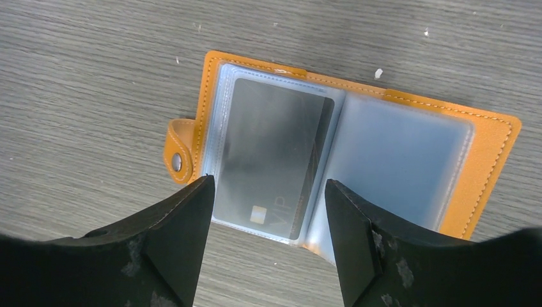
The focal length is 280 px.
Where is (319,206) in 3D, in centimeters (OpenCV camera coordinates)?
(2.7, 3.0, 15.7)

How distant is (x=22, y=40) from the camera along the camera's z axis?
0.576 ft

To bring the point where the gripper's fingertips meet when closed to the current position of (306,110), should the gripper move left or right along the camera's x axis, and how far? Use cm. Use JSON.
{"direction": "right", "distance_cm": 2.1}

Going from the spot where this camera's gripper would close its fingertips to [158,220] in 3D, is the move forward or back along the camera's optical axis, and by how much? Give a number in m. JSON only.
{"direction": "back", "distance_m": 0.062}

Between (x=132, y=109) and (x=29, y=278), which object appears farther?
(x=132, y=109)

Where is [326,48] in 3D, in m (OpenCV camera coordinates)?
(0.029, -0.057, 0.149)

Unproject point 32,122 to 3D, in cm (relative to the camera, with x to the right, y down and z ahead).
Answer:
(-16.7, -2.2, 19.0)

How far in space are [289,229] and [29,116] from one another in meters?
0.19

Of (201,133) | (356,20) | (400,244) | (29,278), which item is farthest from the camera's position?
(201,133)

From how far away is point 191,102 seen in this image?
16.8cm

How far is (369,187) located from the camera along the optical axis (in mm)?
148

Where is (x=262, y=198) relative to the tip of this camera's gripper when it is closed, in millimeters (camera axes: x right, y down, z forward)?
(-3, 9, 12)

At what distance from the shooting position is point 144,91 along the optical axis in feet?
0.56

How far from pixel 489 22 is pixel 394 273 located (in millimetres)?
139

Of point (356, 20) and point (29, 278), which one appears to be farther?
point (356, 20)

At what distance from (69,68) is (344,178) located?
0.18 m

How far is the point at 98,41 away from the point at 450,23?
0.20 m

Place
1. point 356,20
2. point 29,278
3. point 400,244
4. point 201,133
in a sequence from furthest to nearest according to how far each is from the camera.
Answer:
point 201,133, point 356,20, point 400,244, point 29,278

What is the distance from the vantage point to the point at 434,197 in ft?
0.47

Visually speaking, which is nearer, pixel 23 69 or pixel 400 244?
pixel 400 244

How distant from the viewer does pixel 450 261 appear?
0.05 m

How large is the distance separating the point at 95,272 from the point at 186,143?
4.33 inches

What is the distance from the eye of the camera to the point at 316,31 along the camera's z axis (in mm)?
147

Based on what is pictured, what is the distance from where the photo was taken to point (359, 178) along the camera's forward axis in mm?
148

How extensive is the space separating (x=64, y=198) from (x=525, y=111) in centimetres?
29.6

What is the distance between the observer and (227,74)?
0.15 m

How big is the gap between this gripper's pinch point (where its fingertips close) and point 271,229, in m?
0.03
